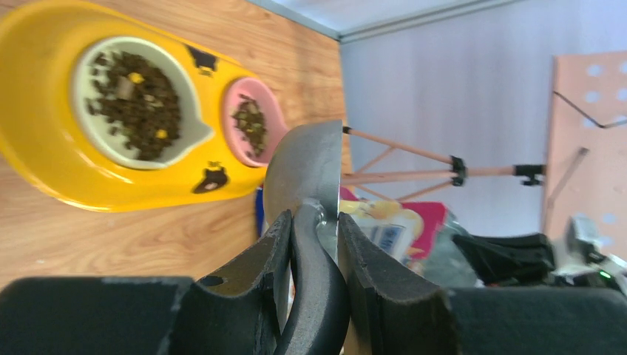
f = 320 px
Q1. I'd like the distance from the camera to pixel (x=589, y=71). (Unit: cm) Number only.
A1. 52.2

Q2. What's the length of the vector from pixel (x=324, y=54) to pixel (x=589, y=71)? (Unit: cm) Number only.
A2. 52.8

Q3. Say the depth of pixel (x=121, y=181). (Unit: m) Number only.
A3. 0.301

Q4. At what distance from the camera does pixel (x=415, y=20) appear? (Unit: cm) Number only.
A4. 84.1

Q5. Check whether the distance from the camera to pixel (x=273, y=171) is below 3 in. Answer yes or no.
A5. No.

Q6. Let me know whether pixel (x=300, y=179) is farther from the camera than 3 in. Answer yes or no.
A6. Yes.

